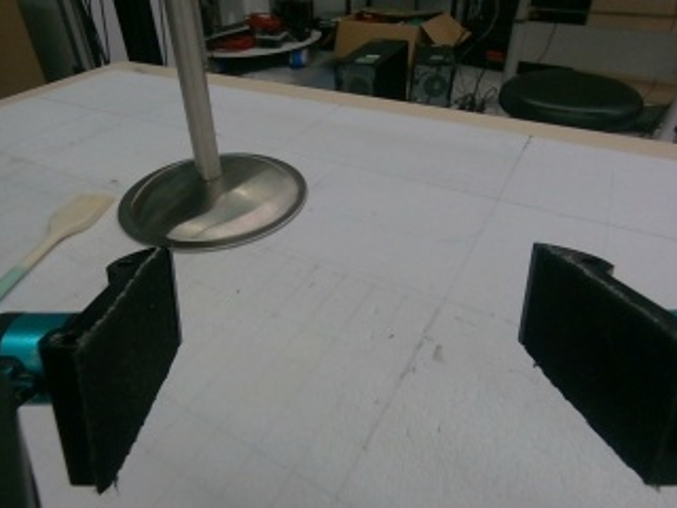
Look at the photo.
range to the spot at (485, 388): 22 cm.
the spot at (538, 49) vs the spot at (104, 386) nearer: The spot at (104, 386).
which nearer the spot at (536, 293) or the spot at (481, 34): The spot at (536, 293).
